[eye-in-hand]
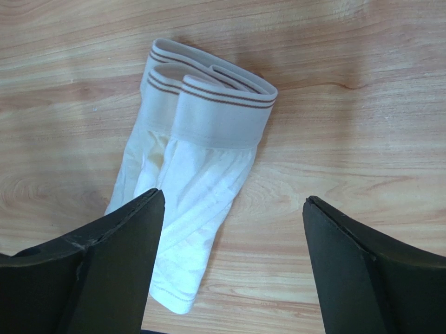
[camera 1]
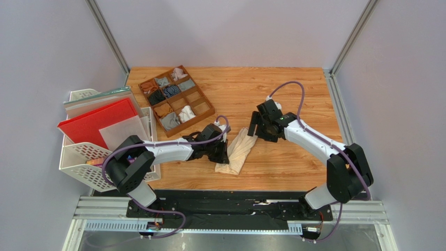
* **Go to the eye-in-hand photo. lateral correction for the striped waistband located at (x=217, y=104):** left by 0.9cm
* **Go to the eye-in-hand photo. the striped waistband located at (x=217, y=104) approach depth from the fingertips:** 5.3cm
